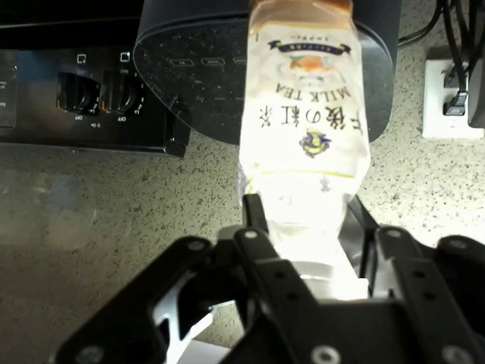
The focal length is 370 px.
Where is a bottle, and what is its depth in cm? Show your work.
Position in the image: (304, 132)
Endpoints: (240, 150), (369, 150)
Apparent span = 369 - 240 = 129 px
True span: about 5.8 cm
Distance = focal length * true span / apparent span = 370 * 5.8 / 129 = 16.6 cm
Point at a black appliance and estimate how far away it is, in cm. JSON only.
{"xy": [191, 39], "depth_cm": 31.7}
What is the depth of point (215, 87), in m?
0.39
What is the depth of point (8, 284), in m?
0.64
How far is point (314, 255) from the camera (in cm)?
15.3
